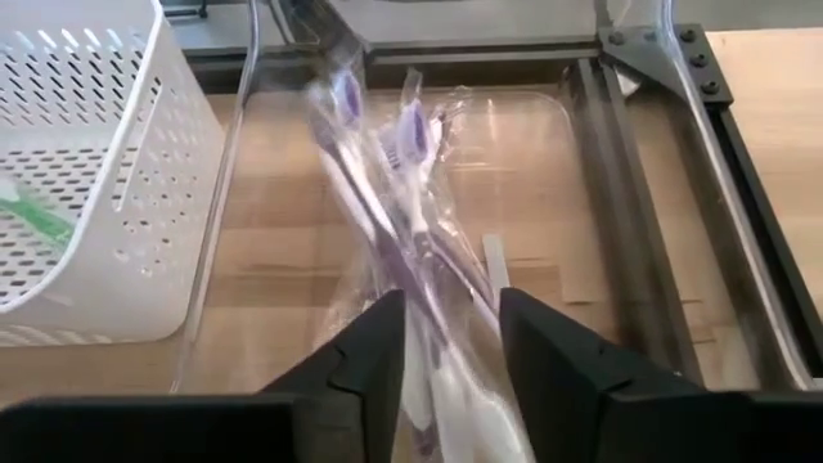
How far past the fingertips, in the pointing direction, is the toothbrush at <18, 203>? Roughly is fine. 5 in.
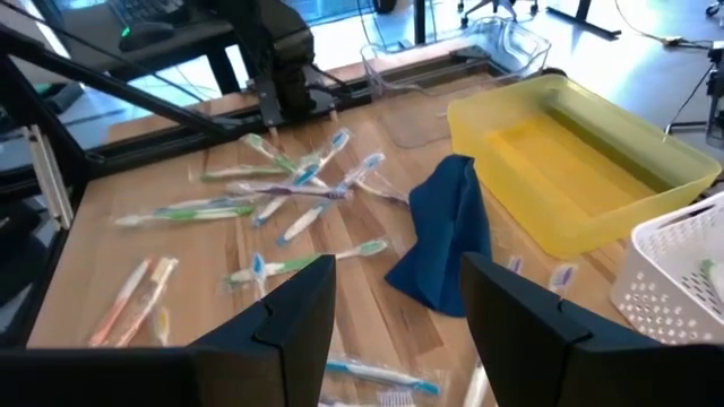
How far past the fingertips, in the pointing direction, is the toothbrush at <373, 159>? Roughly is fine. 16 in.
